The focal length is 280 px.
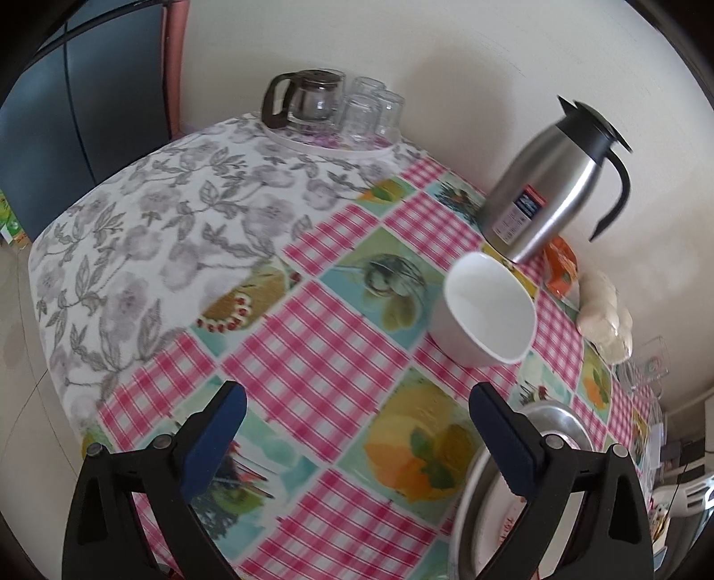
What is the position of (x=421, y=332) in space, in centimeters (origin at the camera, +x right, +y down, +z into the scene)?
(6.7, 2.6, 27.3)

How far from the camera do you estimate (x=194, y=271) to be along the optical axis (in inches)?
9.51

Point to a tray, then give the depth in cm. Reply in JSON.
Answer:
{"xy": [327, 148], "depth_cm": 37.3}

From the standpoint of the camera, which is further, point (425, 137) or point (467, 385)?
point (425, 137)

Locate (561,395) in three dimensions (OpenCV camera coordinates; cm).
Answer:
(27.8, 12.0, 28.0)

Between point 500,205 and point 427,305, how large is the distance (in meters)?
0.206

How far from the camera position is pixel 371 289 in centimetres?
28.2

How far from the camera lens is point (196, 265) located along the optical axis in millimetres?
246

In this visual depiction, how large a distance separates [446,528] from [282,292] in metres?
0.276

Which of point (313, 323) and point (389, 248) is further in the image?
point (389, 248)

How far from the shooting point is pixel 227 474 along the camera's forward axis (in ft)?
0.542

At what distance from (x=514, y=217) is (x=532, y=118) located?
227mm

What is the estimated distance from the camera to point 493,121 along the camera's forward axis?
37.5 cm

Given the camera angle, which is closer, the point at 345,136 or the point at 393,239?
the point at 393,239

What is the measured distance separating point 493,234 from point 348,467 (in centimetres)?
36.7

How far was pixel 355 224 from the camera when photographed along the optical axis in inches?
12.68

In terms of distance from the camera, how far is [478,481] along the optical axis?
0.504 ft

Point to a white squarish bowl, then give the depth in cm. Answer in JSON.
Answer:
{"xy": [484, 308], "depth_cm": 29.6}

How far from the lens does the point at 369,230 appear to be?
1.055 ft
